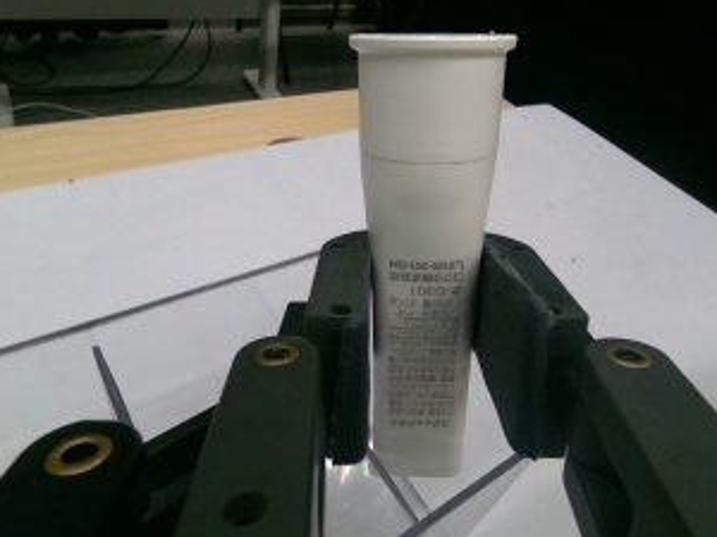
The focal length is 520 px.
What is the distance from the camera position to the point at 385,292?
10.1 cm

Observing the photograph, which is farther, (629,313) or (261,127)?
(261,127)

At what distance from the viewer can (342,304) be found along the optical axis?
85mm

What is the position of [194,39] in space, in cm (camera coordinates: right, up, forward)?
(-61.4, 86.5, 199.6)

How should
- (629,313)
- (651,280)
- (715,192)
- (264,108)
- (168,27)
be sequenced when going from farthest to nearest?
(168,27), (715,192), (264,108), (651,280), (629,313)

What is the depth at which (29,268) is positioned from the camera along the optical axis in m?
0.238

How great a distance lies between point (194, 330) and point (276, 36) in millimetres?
1591

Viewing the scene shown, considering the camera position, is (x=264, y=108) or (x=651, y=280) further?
(x=264, y=108)

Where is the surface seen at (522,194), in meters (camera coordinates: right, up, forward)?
(0.112, 0.051, 0.350)

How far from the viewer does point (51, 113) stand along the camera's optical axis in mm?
1478

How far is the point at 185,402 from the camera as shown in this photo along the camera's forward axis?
20.1cm

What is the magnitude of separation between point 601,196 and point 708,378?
0.156 m

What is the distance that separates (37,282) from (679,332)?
1.051 ft

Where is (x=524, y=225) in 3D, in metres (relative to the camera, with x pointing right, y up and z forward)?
(0.105, 0.027, 0.324)

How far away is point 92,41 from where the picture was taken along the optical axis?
184.6 centimetres

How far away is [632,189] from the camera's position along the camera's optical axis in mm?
382

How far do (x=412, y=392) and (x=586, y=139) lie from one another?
39.1 cm

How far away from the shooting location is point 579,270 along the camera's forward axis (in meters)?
0.299

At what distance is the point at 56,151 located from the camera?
0.337 metres

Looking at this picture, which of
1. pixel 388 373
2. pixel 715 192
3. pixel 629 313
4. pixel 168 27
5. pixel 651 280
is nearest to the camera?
pixel 388 373

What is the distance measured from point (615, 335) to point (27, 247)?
0.292 meters

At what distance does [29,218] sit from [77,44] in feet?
6.226

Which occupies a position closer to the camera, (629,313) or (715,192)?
(629,313)
